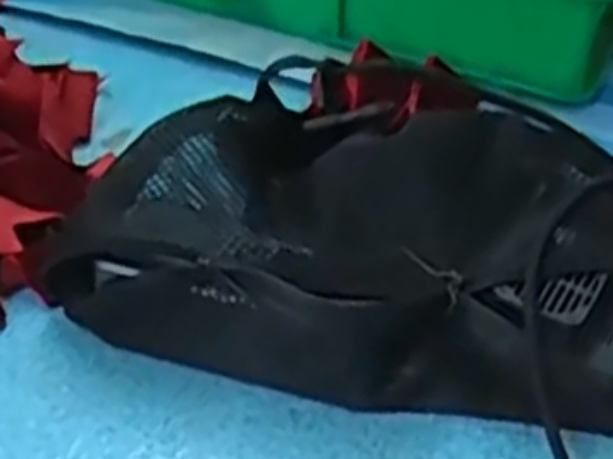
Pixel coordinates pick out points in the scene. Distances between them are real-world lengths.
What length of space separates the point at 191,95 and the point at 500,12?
19.1cm

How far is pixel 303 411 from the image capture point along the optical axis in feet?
1.570

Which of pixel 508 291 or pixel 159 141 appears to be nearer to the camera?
pixel 508 291

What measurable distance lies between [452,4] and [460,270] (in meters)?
0.243

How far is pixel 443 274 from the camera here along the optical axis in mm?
469

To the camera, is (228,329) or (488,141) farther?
(488,141)

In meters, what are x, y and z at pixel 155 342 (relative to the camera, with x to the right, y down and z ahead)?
(-0.066, 0.050, 0.492)

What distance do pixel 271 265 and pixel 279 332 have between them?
2.8 cm

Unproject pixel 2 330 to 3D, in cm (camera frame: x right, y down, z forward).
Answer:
(-13.7, 4.6, 51.7)

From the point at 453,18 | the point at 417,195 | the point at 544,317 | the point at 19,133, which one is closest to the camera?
the point at 544,317

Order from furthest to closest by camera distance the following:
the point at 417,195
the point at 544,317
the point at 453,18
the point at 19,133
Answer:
the point at 453,18 > the point at 19,133 > the point at 417,195 > the point at 544,317

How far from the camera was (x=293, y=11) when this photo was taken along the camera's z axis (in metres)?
0.736

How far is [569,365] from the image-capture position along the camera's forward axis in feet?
1.478

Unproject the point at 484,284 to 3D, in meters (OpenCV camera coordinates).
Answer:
(0.075, 0.023, 0.464)

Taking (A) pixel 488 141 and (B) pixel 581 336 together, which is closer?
(B) pixel 581 336

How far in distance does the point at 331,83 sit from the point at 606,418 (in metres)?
0.199

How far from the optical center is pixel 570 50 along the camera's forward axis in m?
0.663

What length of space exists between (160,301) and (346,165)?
0.343 feet

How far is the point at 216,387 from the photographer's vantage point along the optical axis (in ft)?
1.614

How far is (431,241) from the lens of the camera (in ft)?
1.591

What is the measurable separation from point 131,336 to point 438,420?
5.47 inches

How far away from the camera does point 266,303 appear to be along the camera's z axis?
0.456 metres

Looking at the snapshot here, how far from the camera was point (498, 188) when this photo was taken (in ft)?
1.673
